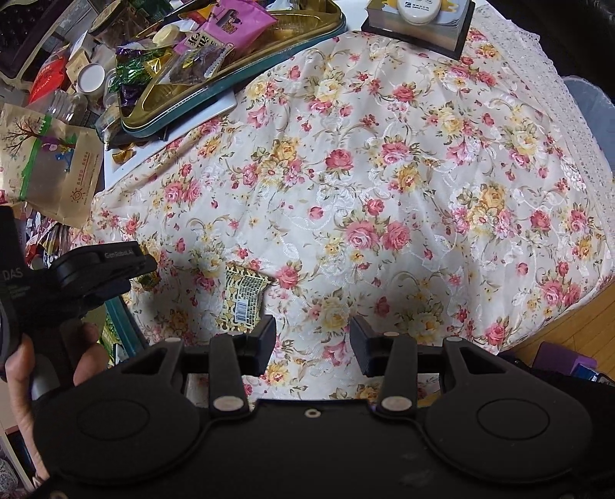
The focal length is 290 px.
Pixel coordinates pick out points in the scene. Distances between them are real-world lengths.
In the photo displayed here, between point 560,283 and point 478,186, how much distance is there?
0.133 m

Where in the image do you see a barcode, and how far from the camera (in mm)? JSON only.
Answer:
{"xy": [242, 303], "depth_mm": 255}

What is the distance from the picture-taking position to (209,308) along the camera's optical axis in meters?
0.282

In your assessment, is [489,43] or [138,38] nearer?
[489,43]

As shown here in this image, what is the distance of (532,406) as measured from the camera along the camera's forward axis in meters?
0.044

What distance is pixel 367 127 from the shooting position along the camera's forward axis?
0.833ft

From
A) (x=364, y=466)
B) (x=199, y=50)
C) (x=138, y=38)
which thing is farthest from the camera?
(x=138, y=38)

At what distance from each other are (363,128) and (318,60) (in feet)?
0.315

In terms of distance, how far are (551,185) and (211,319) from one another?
1.249ft

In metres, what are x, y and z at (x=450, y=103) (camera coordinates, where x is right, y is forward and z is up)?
(0.138, 0.240, 0.152)

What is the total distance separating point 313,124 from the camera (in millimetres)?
269

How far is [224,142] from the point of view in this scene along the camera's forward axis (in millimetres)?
289

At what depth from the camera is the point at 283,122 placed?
270 mm

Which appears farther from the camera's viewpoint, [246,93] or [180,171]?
[180,171]

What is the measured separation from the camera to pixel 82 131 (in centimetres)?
29.4

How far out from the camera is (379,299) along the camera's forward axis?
24.7 centimetres

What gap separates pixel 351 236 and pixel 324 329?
0.290 feet

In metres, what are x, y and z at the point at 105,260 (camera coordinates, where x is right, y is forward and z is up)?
(-0.135, 0.149, -0.005)
